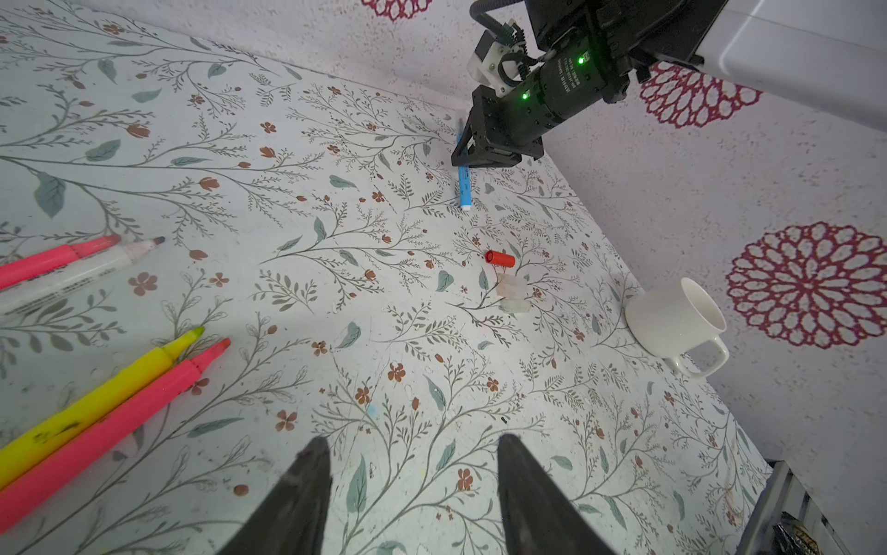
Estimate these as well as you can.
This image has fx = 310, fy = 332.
**Question:** From which side should air be blown at the yellow pen at 60,428 to move it away from the photo's middle, right or left?
**Answer:** right

**Question:** Which way should the gripper drift, left or right, to steer clear of the pink pen at 97,436?
**Answer:** right

**Question:** Would moving the gripper left in the camera's view bring it closer to the white pen at 53,286?
**Answer:** yes

